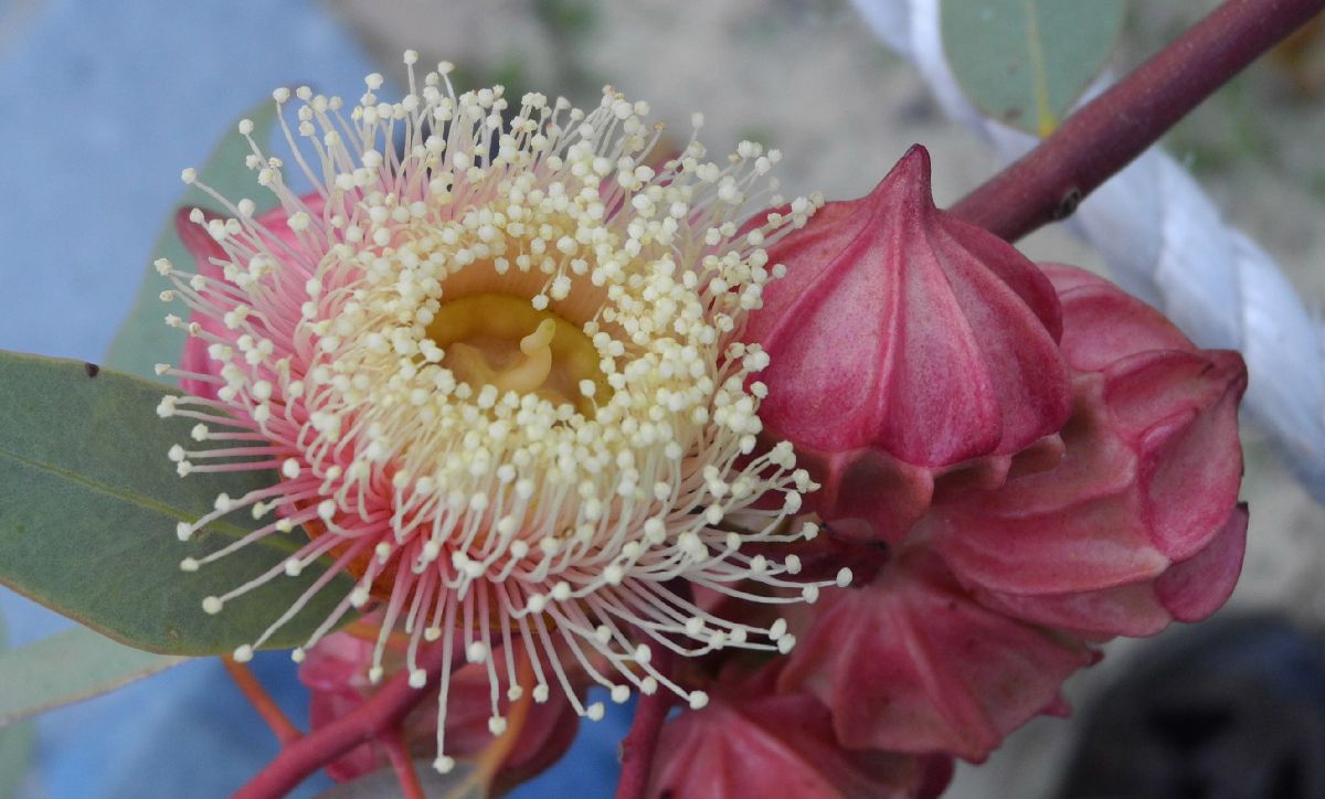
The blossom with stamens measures 5.1 centimetres across.
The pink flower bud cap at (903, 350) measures 2.5 centimetres across.
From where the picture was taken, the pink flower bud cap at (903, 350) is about 13.3 centimetres away.
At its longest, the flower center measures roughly 1.3 centimetres.
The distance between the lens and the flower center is 15.0 centimetres.
